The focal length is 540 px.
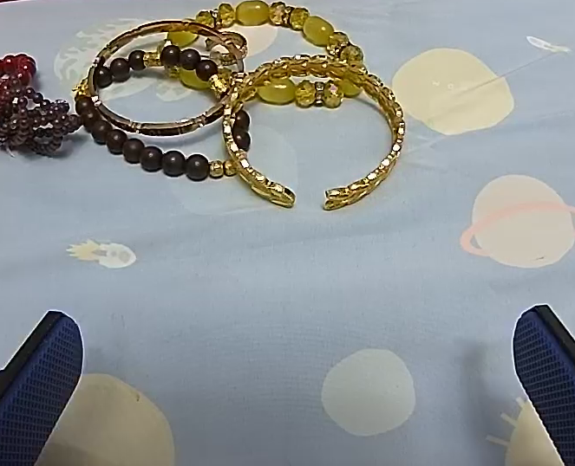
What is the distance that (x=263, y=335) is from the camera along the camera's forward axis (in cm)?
14.6

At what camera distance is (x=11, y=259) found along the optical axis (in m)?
0.16

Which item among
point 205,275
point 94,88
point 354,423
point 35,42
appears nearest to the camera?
point 354,423

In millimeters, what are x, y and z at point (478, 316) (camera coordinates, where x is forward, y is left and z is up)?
(147, -54, -25)

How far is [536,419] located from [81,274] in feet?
0.45

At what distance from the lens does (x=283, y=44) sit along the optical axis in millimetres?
207

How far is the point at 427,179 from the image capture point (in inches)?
6.75

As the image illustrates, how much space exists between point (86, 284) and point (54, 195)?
0.04m

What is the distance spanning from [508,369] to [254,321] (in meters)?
0.07

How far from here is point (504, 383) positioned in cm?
13.6

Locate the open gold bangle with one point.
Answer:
[322, 127]

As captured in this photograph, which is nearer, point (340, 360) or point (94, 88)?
point (340, 360)

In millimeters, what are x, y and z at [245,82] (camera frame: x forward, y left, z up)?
(185, 15, 53)

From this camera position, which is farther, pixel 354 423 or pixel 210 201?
pixel 210 201

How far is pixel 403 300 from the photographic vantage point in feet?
0.49

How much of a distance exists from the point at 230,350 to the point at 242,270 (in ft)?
0.08

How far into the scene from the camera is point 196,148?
0.595 ft

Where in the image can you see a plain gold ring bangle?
(157,83)

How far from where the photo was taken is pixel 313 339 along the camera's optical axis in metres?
0.14
